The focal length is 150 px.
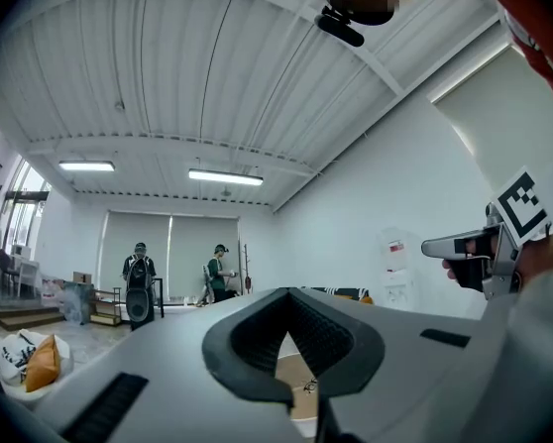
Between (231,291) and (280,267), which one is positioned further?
(280,267)

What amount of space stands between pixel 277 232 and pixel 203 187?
232.9cm

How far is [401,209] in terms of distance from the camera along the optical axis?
1.455 meters

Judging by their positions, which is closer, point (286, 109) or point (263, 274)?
point (286, 109)

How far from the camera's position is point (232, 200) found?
398.2 cm

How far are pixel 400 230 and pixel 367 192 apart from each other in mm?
703

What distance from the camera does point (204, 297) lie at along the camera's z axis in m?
2.935

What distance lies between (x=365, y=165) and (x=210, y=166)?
8.614ft

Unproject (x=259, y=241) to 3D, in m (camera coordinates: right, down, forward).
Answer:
(-0.478, 0.548, 4.109)

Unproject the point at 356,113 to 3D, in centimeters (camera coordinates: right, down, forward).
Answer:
(112.9, -153.9, 167.8)

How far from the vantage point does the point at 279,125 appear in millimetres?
1888

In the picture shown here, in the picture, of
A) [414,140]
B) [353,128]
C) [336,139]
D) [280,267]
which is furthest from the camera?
[280,267]

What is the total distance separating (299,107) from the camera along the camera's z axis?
1.625m

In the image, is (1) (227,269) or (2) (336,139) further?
(1) (227,269)

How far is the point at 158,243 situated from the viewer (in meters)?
3.226

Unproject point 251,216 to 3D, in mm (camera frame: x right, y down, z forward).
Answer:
(-717, -138, 4227)

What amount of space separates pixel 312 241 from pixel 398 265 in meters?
1.791

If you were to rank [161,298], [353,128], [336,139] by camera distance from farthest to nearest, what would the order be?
[161,298] → [336,139] → [353,128]

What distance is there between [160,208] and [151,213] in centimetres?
27.8

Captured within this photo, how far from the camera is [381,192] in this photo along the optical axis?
1.704 metres

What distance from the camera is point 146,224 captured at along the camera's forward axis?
319.5cm

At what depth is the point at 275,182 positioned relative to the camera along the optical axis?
3.351 m

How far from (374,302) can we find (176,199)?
4599 millimetres
